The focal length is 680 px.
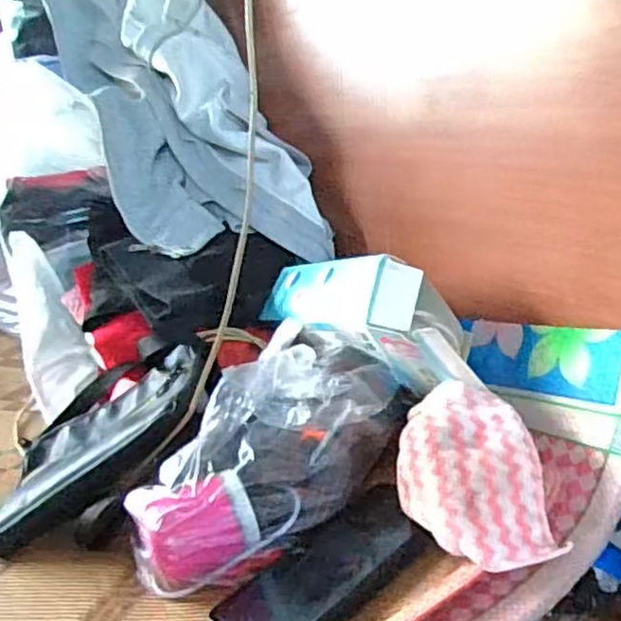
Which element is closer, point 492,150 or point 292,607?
point 292,607

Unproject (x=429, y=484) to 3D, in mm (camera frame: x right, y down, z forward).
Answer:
(77, 111, 450)

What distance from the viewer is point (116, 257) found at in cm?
76.1

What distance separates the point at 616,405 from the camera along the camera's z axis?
0.456 meters

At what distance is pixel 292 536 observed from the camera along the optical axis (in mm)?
501

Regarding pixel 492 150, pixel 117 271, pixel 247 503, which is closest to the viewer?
pixel 247 503

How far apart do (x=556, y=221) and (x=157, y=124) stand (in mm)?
503

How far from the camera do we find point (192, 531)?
46.7 centimetres

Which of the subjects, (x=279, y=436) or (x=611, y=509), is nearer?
(x=611, y=509)

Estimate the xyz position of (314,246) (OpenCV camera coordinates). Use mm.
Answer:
(5, -72, 757)

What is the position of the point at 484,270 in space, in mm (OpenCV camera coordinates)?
(152, -36, 593)

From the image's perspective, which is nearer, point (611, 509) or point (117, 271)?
point (611, 509)

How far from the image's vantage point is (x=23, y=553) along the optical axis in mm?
540

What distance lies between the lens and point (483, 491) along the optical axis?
0.437 metres

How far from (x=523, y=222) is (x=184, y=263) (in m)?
0.360

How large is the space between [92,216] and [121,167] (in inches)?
2.89

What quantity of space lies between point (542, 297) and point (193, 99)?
0.501 meters

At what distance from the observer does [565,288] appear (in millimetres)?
517

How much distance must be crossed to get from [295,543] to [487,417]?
6.41 inches

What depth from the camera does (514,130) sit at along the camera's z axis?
0.526 metres

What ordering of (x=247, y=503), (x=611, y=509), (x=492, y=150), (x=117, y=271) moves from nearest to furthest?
(x=611, y=509) → (x=247, y=503) → (x=492, y=150) → (x=117, y=271)

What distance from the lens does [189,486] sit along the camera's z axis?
19.03 inches

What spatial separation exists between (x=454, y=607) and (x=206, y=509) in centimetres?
16.9
